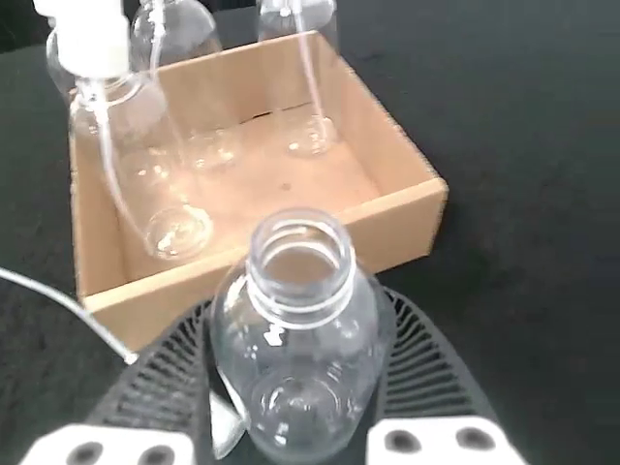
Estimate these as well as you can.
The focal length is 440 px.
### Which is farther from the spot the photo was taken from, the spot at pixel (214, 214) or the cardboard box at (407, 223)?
The spot at pixel (214, 214).

